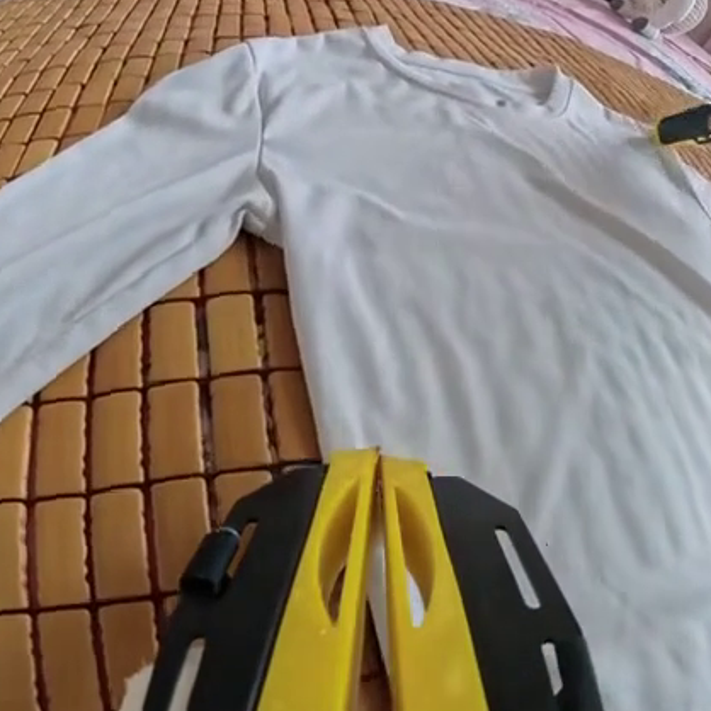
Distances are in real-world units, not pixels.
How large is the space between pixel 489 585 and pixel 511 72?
511 mm

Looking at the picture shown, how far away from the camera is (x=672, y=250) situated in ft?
1.086

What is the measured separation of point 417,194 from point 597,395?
0.488 ft

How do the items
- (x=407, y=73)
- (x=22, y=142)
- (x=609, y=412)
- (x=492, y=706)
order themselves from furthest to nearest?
(x=407, y=73)
(x=22, y=142)
(x=609, y=412)
(x=492, y=706)

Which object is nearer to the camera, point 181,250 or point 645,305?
point 181,250

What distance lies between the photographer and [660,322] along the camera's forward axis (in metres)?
0.267

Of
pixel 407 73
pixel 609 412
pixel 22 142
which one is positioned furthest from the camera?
pixel 407 73

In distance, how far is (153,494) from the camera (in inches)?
6.16

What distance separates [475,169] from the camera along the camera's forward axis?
0.310 metres

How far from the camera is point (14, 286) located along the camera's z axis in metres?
0.194

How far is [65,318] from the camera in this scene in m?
0.190

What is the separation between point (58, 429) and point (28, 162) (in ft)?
0.634

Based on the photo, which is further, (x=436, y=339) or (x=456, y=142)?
(x=456, y=142)

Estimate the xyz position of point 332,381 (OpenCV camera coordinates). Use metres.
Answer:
(-0.009, 0.010, 0.189)

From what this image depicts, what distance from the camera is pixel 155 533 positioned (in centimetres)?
14.9

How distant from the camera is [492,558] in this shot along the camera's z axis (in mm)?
82

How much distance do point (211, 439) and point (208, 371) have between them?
0.029 meters

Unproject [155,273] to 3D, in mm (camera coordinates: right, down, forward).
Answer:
(-89, -39, 209)

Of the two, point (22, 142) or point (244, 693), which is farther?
point (22, 142)

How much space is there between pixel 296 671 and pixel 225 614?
0.016m

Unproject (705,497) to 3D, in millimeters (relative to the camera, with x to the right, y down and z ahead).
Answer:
(178, 65, 197)

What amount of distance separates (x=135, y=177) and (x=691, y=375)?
0.337 m

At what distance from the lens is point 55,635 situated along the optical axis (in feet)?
0.407
